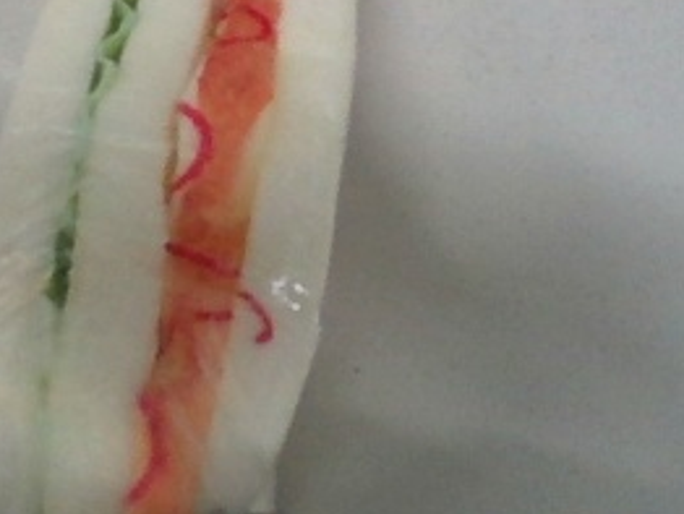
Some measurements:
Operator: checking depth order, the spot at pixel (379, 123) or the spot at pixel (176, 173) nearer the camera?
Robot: spot at pixel (176, 173)
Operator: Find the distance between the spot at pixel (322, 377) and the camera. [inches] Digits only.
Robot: 8.6
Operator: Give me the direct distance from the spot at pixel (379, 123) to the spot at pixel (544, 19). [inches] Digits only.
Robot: 1.5
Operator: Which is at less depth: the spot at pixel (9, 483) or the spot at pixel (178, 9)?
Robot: spot at pixel (9, 483)
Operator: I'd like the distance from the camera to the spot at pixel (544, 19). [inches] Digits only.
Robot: 7.8
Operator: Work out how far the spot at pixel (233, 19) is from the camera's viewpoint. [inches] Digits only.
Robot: 5.4
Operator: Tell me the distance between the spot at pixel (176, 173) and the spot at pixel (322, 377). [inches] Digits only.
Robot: 4.1
